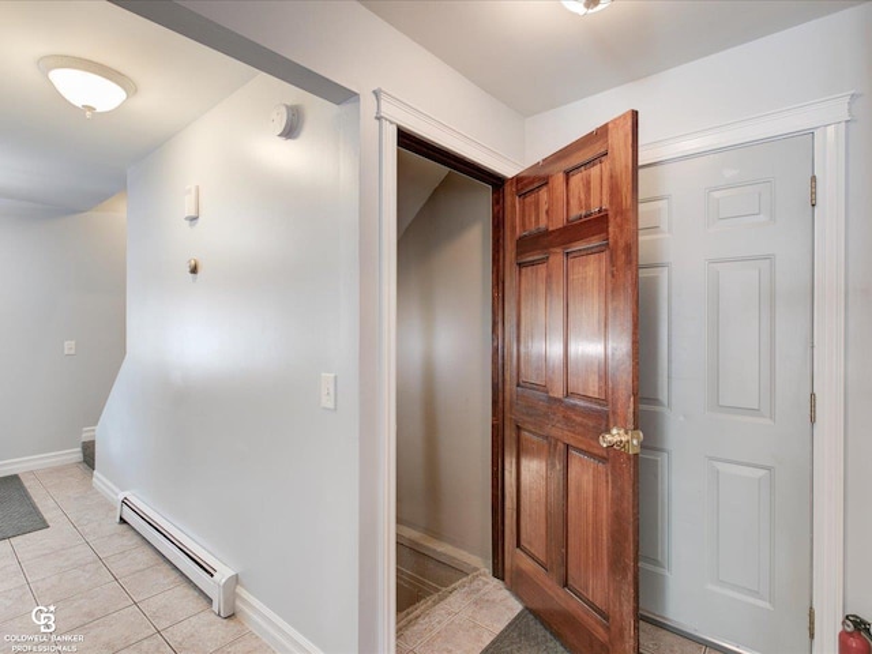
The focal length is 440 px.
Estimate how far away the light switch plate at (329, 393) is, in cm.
153.4
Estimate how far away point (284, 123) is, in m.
1.70
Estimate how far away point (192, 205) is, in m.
2.29
